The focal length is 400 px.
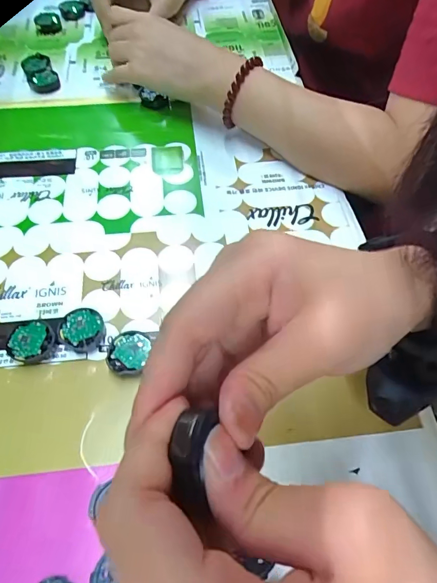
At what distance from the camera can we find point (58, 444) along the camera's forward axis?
9.41 inches

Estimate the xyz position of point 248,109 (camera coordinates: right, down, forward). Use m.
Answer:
(0.026, -0.160, 0.353)

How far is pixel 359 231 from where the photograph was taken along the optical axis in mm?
324

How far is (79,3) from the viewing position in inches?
20.24

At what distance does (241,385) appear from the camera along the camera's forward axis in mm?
122

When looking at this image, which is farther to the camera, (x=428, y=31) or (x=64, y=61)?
(x=64, y=61)

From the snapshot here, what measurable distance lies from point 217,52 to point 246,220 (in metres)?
0.156

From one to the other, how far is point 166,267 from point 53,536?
0.597ft

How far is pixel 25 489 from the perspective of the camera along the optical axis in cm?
22.7

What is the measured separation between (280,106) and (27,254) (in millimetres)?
240

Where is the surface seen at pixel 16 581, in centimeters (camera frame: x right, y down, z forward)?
(-10.3, 14.8, 20.4)

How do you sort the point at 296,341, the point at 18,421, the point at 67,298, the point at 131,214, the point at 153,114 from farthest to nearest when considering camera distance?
the point at 153,114 > the point at 131,214 > the point at 67,298 > the point at 18,421 > the point at 296,341

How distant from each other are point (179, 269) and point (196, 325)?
0.188 meters

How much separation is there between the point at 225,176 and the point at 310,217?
0.278 ft

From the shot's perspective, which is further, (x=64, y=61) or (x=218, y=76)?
(x=64, y=61)

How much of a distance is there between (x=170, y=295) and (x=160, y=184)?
115 mm

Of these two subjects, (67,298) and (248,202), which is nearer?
(67,298)

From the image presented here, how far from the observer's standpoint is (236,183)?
0.355m

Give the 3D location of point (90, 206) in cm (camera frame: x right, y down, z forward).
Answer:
(-10.8, -7.2, 33.9)

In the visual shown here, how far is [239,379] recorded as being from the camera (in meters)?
0.124

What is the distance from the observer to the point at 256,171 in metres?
0.362

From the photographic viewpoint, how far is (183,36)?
1.174 feet

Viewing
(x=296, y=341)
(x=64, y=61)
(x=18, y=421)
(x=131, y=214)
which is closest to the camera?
(x=296, y=341)
